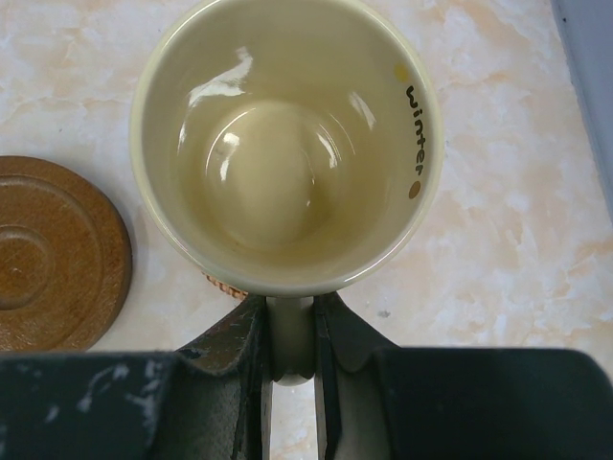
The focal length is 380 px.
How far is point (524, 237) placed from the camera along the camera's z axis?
9.31 inches

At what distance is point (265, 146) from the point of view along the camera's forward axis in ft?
0.435

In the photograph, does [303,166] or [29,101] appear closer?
[303,166]

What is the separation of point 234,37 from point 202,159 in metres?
0.039

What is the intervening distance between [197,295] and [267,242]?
0.292 feet

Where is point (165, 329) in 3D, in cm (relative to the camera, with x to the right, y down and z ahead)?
(-7.4, 5.0, 19.5)

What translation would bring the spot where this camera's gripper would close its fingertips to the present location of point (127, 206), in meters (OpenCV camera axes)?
(-0.092, -0.034, 0.051)

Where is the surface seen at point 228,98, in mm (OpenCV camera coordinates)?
(-26, -44, 123)

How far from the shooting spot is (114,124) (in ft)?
0.674

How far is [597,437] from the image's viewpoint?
0.098 feet

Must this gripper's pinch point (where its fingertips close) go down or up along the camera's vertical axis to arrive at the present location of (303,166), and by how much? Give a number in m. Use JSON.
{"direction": "up", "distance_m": 0.044}

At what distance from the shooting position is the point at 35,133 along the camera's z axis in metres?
0.198

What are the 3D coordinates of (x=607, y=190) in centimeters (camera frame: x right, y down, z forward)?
(20.4, -2.9, 25.1)

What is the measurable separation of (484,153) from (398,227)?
7.01 inches

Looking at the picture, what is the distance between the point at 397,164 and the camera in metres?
0.110

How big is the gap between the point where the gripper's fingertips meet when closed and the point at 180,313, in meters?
0.082

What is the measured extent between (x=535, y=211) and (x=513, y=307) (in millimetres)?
64

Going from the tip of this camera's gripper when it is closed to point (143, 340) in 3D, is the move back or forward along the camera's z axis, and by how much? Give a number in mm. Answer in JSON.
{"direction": "forward", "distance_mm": 43}

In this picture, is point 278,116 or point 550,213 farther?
point 550,213

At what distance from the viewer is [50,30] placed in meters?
0.207

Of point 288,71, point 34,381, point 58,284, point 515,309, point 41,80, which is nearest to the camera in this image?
point 34,381

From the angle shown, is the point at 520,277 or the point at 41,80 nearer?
the point at 41,80

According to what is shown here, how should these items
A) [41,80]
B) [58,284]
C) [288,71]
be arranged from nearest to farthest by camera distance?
[288,71] < [58,284] < [41,80]

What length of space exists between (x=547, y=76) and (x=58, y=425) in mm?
320

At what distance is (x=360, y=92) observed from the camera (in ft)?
0.383

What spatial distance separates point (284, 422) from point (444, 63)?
9.46 inches

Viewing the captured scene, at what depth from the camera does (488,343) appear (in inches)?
8.77
